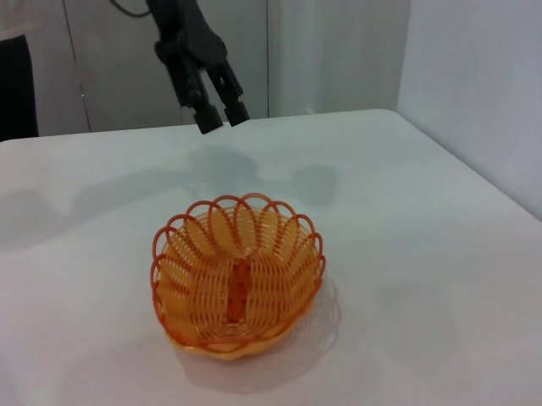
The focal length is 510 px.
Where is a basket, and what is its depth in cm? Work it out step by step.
Pixel: (238, 270)
Opposite edges: (152, 285), (324, 267)
Span in the image = √((324 - 152)² + (285 - 267)²) = 173 px
Actual span ≈ 15.5 cm
Depth = focal length × actual span / span in the image = 510 × 15.5 / 173 = 45.7 cm
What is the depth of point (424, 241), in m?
0.531
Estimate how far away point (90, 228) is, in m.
0.529
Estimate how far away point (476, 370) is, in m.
0.387
